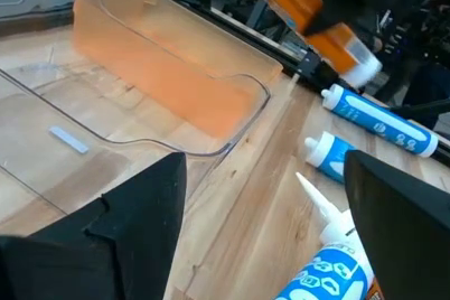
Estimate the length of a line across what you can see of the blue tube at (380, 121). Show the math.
Physical size ≈ 23.3 cm
Opposite edges: (323, 93), (435, 149)
Size in the image = √((435 - 323)² + (149 - 93)²) = 125 px
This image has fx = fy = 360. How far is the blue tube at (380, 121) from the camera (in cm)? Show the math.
Depth = focal length · physical size / size in the image = 360 · 23.3 / 125 = 67.1 cm
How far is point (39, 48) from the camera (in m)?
0.431
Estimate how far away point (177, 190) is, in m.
0.094
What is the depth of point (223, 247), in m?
0.301
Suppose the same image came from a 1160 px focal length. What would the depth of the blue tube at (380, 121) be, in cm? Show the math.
Depth = focal length · physical size / size in the image = 1160 · 23.3 / 125 = 216.2 cm
